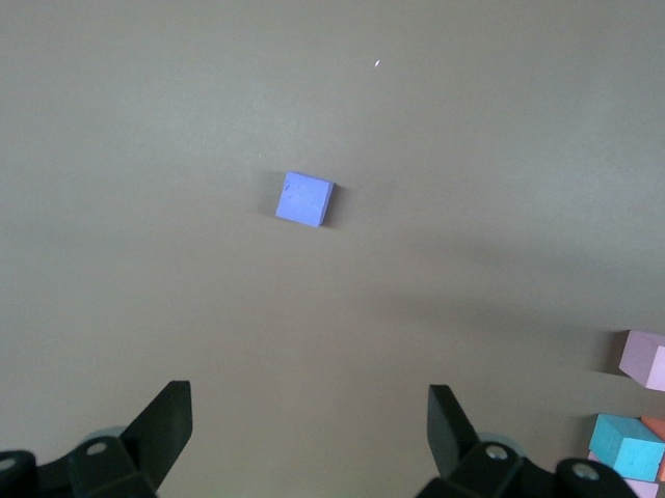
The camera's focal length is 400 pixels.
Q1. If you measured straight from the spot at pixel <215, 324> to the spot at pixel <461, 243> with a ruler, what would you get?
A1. 39.6 cm.

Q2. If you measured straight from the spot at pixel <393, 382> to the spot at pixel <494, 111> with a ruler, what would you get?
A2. 42.4 cm.

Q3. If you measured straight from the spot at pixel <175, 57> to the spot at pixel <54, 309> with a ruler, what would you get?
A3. 44.3 cm.

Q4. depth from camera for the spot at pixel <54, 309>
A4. 64.9 cm.

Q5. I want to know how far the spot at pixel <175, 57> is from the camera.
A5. 56.8 cm.

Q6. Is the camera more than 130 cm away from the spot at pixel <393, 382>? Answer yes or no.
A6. No.

